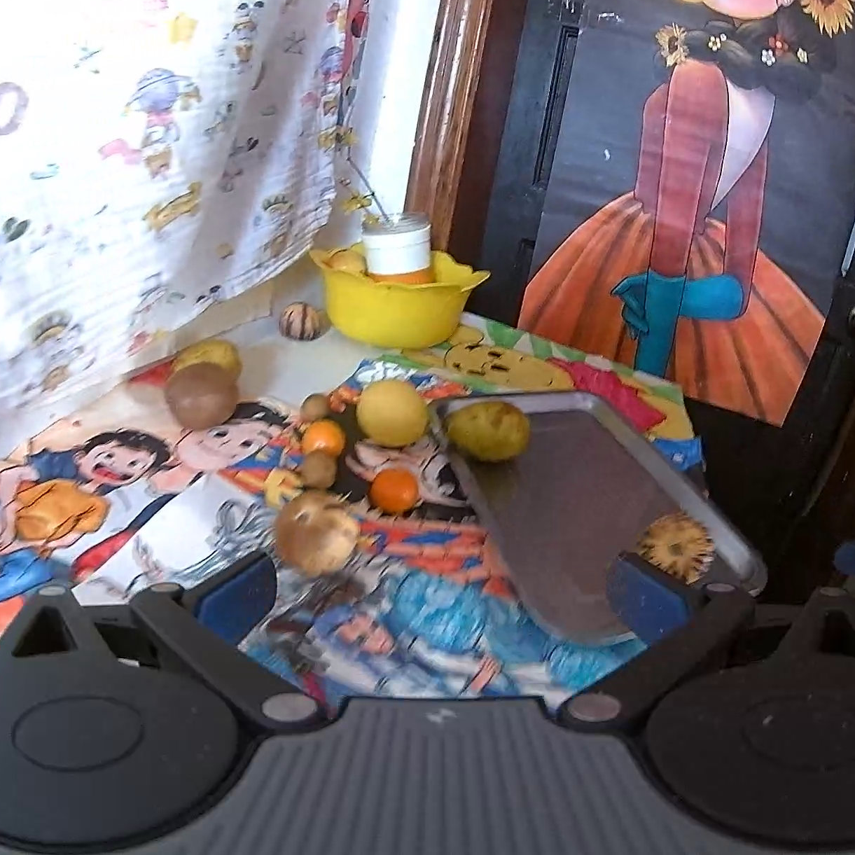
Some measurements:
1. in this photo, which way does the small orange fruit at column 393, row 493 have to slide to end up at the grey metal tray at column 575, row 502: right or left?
right
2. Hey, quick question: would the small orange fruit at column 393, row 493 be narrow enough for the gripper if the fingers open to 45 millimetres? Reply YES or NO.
YES
